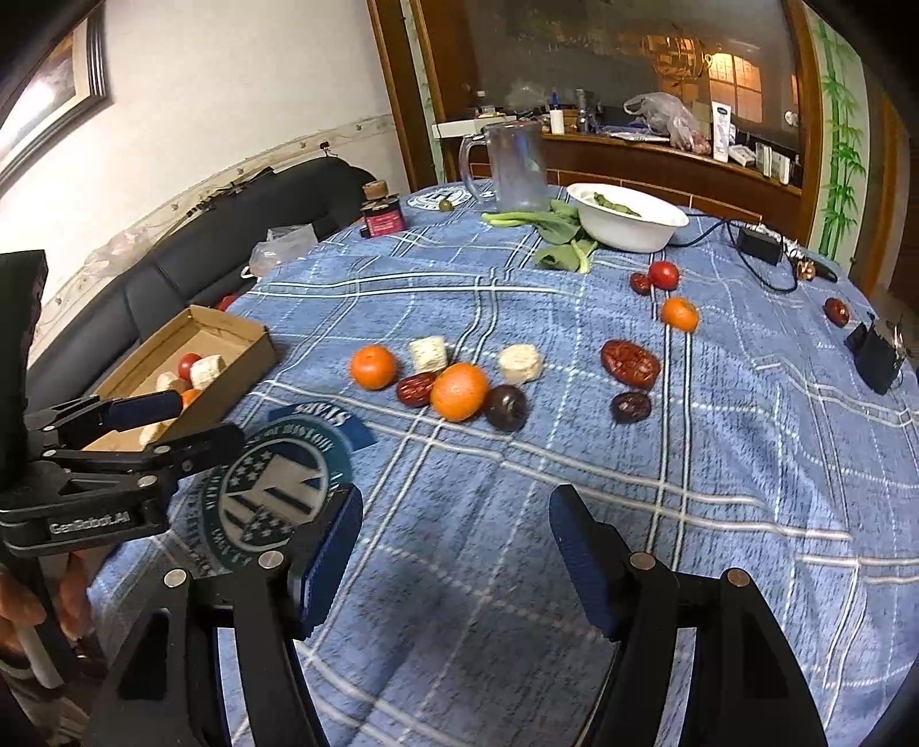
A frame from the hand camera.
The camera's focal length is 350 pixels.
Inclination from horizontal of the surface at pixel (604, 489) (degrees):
0
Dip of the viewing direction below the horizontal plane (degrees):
42
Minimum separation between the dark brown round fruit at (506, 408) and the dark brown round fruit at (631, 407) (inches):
2.1
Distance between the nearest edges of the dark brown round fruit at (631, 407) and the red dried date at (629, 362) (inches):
0.5
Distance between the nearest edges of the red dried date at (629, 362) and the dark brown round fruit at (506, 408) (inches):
2.6
